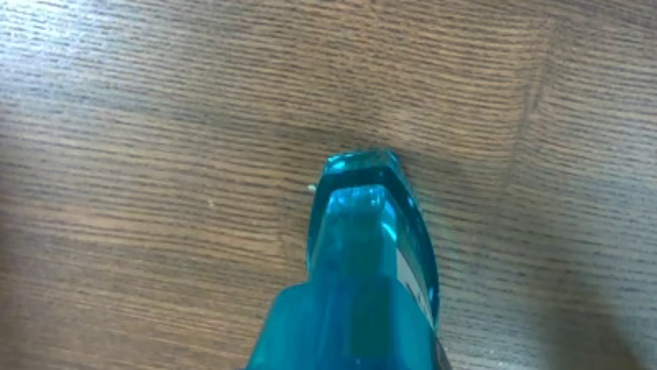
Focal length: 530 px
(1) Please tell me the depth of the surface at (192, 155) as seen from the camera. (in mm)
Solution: 194 millimetres
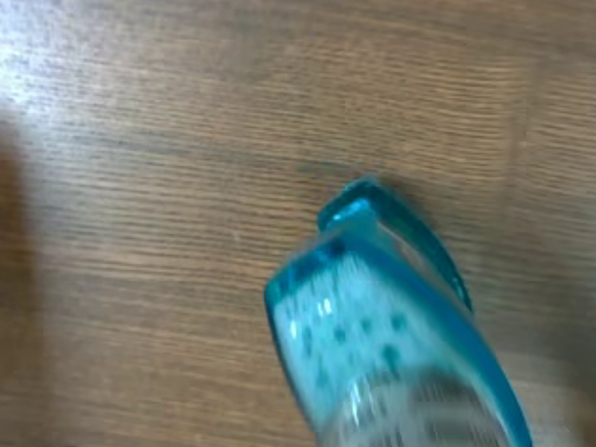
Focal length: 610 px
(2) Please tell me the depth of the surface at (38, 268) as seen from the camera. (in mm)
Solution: 266 millimetres
